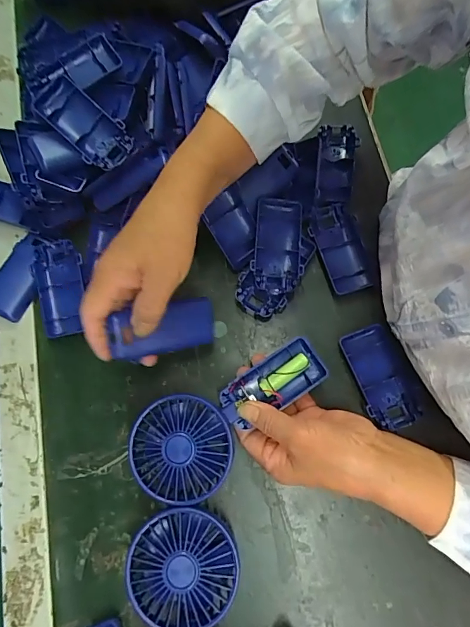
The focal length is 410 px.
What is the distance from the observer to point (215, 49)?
40.4cm

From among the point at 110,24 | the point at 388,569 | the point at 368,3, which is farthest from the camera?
the point at 110,24

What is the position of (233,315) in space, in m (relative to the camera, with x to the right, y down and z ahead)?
(-0.002, 0.002, 0.416)

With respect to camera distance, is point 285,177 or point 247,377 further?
point 285,177

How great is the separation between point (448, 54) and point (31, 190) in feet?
1.17

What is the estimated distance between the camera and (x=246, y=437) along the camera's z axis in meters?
0.36

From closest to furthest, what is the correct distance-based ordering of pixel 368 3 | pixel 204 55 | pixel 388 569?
pixel 368 3 → pixel 388 569 → pixel 204 55

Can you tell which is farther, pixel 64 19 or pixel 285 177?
pixel 64 19

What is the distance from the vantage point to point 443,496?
29.3 centimetres

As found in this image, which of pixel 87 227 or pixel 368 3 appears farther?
pixel 87 227

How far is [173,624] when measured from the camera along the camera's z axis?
1.036 ft

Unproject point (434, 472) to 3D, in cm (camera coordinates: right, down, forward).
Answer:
(14.7, 11.7, 30.2)

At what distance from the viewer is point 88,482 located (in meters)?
0.37

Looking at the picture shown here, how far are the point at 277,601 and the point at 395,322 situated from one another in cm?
25.8

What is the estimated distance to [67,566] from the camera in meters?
0.35

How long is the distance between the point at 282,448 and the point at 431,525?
0.12 metres

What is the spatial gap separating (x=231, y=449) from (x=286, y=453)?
0.04m

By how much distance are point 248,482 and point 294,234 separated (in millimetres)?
243

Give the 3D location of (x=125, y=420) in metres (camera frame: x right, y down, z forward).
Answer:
(-0.104, 0.101, 0.389)

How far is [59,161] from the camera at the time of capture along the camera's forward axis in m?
0.39

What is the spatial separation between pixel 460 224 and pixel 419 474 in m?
0.18

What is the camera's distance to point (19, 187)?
1.279 feet

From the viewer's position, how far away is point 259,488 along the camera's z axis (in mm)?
371
